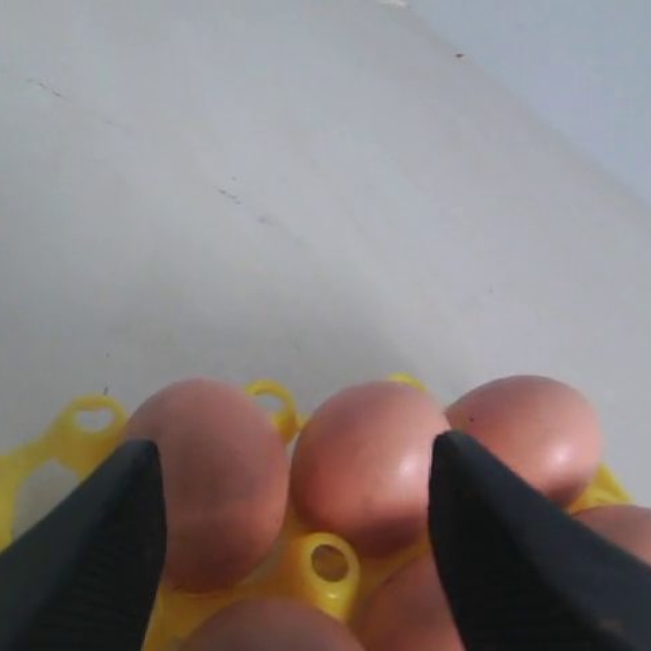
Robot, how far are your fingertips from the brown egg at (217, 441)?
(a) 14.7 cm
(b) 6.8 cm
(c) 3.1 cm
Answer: (c)
